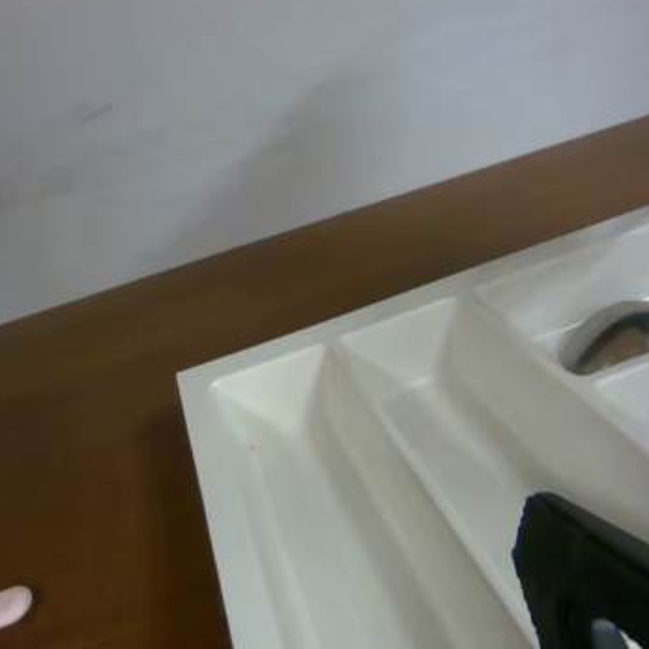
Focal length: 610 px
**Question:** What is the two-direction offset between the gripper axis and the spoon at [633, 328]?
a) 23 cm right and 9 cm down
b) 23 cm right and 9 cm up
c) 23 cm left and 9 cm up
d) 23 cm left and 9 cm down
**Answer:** a

